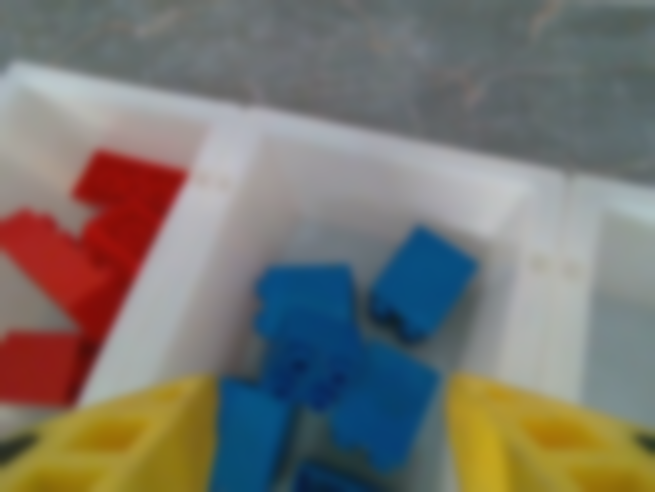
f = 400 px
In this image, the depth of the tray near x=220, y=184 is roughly 15 cm.
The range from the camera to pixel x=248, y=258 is 17 cm.
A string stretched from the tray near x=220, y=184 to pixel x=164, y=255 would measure 3 cm.
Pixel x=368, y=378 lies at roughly 16 cm from the camera.
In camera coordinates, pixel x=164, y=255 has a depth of 14 cm.
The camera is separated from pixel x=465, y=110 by 24 cm.
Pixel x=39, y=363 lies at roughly 18 cm from the camera.
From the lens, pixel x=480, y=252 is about 18 cm away.
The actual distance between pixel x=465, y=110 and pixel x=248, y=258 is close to 16 cm.
